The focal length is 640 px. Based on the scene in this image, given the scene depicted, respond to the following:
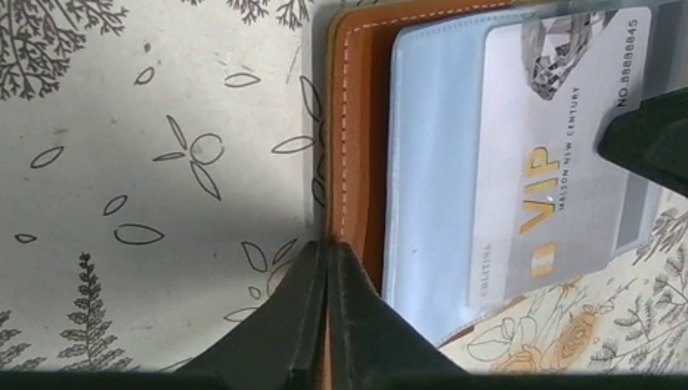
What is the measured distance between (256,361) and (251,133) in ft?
0.196

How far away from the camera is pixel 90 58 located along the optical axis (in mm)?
103

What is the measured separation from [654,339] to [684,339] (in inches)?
1.68

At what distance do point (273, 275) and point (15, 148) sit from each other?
0.209 feet

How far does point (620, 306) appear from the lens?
0.908 feet

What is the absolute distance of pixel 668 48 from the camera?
7.88 inches

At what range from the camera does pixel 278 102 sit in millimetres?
129

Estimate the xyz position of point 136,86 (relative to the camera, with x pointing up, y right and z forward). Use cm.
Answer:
(1.9, -3.6, 11.0)

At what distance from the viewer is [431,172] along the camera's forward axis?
0.507ft

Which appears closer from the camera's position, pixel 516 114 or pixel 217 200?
pixel 217 200

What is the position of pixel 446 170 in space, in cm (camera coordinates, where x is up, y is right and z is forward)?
(0.6, 2.5, 15.8)

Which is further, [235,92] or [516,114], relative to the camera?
[516,114]

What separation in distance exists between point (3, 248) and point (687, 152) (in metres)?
0.170

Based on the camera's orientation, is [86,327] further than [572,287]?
No

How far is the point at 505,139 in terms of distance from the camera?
6.60 inches

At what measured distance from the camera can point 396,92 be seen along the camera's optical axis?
0.451 ft

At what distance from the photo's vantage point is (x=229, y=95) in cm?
12.2

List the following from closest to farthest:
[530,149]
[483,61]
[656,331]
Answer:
[483,61]
[530,149]
[656,331]

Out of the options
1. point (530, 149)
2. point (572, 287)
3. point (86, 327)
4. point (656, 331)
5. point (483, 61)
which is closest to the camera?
point (86, 327)

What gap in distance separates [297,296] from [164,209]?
35 millimetres

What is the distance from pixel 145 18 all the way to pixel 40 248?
0.044 m

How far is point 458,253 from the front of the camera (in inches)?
6.82

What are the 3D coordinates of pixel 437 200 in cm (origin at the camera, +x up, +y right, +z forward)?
(-0.1, 2.3, 16.0)
